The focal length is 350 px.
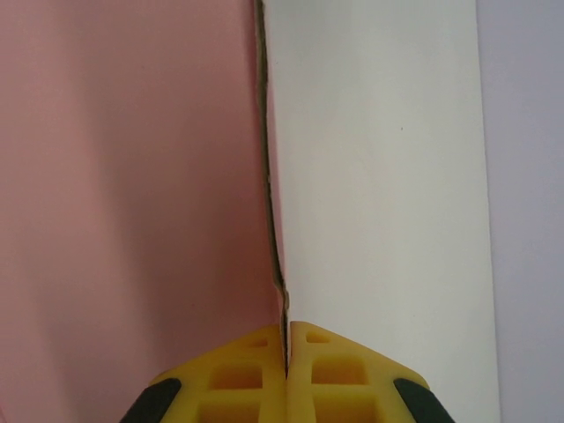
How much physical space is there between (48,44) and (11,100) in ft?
0.085

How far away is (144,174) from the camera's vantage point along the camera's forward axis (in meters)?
0.151

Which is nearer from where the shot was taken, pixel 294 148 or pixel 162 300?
pixel 162 300

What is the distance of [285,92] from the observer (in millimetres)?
212

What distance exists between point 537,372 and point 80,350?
0.550 metres

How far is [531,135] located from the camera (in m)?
0.414

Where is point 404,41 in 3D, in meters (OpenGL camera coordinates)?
(0.110, 0.153, -0.310)

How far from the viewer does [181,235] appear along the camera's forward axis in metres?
0.162

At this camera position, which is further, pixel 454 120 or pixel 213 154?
pixel 454 120

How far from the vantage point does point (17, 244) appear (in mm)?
123

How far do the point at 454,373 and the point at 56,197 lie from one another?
1.416ft

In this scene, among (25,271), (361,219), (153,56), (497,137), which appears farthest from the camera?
(497,137)

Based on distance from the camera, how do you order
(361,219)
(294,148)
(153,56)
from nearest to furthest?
(153,56)
(294,148)
(361,219)

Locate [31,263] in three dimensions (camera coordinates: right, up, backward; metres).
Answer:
(-0.093, -0.019, -0.126)

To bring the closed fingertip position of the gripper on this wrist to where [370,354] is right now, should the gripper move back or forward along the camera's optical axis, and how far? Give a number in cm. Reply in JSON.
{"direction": "back", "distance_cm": 2.2}

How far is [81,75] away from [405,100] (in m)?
0.263

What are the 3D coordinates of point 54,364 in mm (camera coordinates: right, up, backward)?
(-89, -59, -131)

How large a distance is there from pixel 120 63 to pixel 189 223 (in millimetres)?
76

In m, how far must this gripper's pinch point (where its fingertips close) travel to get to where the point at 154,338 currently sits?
0.089

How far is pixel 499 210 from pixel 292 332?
0.467 meters

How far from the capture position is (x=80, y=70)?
0.136 m

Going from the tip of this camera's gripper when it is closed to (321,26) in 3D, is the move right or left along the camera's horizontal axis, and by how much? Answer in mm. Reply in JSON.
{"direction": "right", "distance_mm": 24}

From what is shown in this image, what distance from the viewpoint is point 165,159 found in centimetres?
15.7

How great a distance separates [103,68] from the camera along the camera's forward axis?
0.141 m

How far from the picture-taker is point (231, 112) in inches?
7.03

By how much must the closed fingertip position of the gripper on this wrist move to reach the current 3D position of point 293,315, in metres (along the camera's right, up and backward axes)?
(0.005, -0.030, -0.124)

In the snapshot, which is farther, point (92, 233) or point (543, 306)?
point (543, 306)
